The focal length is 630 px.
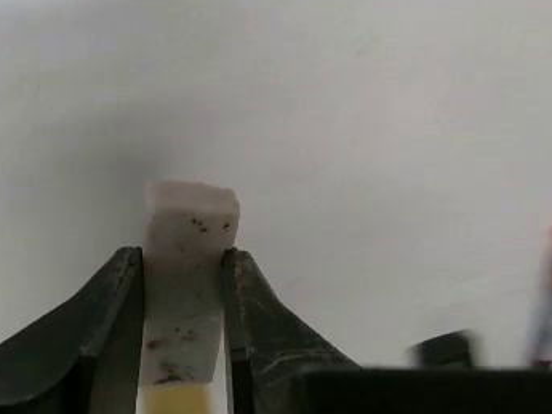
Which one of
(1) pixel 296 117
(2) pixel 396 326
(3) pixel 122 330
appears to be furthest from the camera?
(2) pixel 396 326

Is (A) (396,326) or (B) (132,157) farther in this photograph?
(A) (396,326)

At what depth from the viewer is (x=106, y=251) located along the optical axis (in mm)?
210

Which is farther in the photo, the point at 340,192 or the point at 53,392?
the point at 340,192

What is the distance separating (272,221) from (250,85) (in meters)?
0.049

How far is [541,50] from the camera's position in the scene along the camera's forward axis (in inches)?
8.33

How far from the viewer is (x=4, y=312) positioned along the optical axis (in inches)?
8.33

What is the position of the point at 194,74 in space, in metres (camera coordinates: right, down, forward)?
(-0.025, -0.041, 0.190)

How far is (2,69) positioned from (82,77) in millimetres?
23

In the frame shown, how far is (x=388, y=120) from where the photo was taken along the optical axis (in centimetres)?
21.1

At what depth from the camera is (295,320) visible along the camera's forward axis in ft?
0.326

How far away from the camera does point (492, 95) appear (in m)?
0.215

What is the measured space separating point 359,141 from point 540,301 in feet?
0.350

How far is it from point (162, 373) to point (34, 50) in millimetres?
100

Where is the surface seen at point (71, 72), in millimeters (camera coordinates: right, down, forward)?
(-61, -40, 182)

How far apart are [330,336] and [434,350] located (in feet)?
0.142

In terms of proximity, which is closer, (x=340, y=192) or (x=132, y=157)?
(x=132, y=157)

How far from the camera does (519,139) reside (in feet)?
0.737

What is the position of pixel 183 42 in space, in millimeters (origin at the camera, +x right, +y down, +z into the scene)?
(-28, -49, 185)

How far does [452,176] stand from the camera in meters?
0.226

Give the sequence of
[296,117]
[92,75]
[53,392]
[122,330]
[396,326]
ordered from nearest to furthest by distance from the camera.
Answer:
[53,392] < [122,330] < [92,75] < [296,117] < [396,326]

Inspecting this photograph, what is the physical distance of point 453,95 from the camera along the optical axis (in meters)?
0.212

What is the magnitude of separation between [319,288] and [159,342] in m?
0.098
